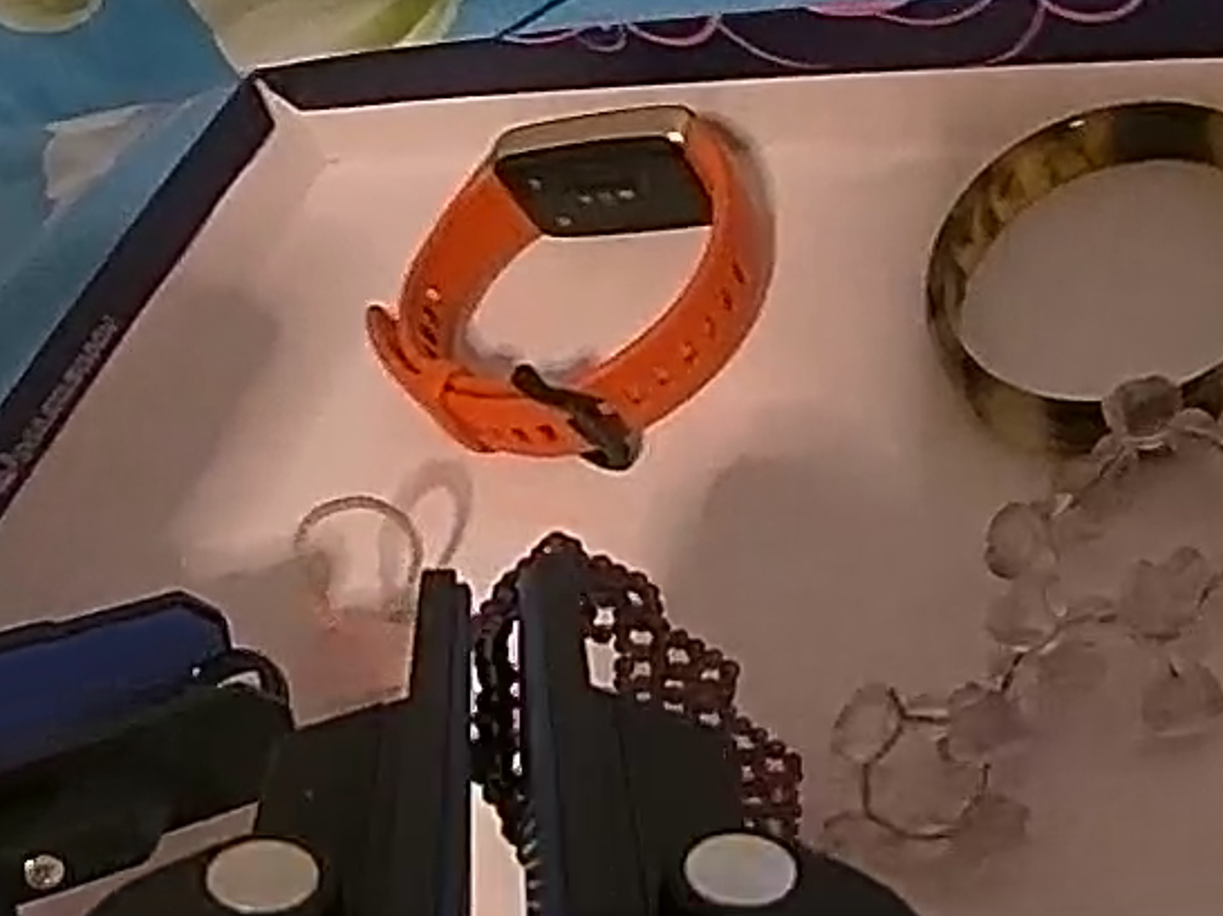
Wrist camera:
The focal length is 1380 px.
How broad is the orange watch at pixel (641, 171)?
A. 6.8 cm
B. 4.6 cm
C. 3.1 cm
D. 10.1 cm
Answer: A
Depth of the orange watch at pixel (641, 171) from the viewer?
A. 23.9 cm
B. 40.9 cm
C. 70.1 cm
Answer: A
